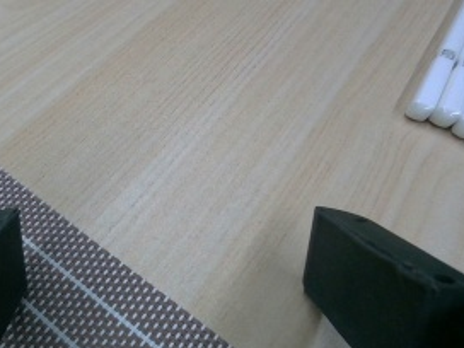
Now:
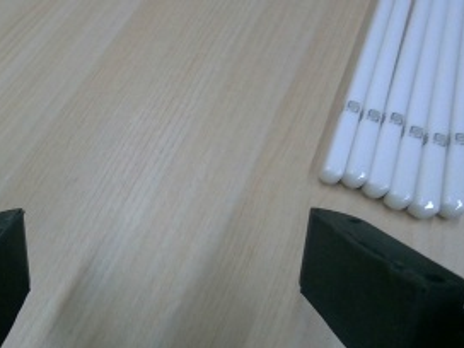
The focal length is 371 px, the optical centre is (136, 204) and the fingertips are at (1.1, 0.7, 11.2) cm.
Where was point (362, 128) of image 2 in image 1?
[457, 74]
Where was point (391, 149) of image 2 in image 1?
out of view
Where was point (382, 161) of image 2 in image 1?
out of view
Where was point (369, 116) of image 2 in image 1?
out of view
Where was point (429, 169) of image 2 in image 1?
out of view
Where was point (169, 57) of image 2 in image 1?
out of view
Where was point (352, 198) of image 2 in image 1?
[440, 137]
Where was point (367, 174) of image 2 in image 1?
[461, 113]
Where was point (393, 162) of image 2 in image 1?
out of view
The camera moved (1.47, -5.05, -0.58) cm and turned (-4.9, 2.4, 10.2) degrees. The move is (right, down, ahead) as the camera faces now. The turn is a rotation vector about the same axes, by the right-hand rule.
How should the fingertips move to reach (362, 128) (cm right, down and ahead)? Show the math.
In image 1: (457, 74)
Lens distortion: small
With the camera's turn undone = (457, 74) rotated by (4.9, -2.4, -10.2) degrees = (412, -12)
Parallax in y = -12 - 128 = -140 px
Pixels from centre = -12 - 204 = -216 px
Depth = (focal length * move down - pixels from centre * move ahead) / parallax = (371 * (-5.05) - (-216) * (-0.58)) / (-140) = (-1873.55 - 125.28) / (-140) = -1998.83 / (-140) = 14.3 cm
Right of the camera = (x - centre x) * depth / focal length = (362 - 136) * 14.3 / 371 = 8.7 cm
Down from the camera = (y - centre y) * depth / focal length = (128 - 204) * 14.3 / 371 = -2.9 cm
Offset = (right, down, depth) - fingertips = (8.7, -2.9, 14.3) - (1.1, 0.7, 11.2) = (7.6, -3.6, 3.1) cm
Between the fingers? no
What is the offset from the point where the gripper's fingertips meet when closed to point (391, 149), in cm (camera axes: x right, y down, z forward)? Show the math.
In image 1: out of view, so can't triangulate
Depth by eye: about 13.5 cm
Right of the camera = (x - centre x) * depth / focal length = (391 - 136) * 13.5 / 371 = 9.3 cm
Down from the camera = (y - centre y) * depth / focal length = (149 - 204) * 13.5 / 371 = -2.0 cm
Offset = (right, down, depth) - fingertips = (9.3, -2.0, 13.5) - (1.1, 0.7, 11.2) = (8.2, -2.7, 2.3) cm
Between the fingers? no
